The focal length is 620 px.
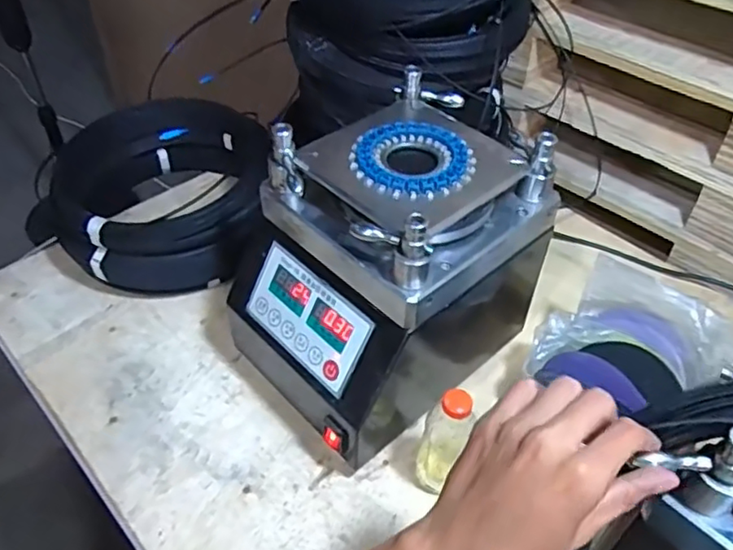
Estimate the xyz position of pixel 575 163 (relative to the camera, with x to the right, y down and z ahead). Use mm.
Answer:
(382, -203, 1131)

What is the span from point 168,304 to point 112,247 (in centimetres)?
10.7

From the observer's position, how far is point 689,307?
24.51 inches

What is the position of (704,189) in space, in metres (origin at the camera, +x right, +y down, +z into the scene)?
(0.509, -0.128, 0.934)

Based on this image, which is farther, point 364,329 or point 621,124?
point 621,124

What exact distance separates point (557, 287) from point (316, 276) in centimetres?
41.9

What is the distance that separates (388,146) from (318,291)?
158 millimetres

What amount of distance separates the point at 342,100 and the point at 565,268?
40.6 cm

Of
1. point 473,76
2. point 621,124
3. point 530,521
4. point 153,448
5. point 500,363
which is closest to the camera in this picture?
point 530,521

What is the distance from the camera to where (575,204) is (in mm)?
962

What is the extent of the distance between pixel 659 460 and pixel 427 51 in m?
0.593

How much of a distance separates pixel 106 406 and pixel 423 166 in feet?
1.486

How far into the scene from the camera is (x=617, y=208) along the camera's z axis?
1.074 meters

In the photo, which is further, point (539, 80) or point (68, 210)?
point (539, 80)

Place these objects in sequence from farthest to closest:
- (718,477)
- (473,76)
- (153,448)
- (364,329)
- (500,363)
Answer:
1. (473,76)
2. (500,363)
3. (153,448)
4. (364,329)
5. (718,477)

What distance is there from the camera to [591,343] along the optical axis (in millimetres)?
663

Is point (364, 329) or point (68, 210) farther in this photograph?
point (68, 210)

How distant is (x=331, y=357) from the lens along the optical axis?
1.961 ft

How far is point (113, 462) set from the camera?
66.2cm

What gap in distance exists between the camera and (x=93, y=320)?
0.818 metres

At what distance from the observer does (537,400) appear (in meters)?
0.372

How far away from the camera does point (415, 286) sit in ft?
1.737

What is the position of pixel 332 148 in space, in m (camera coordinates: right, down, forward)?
(-0.034, -0.125, 0.612)
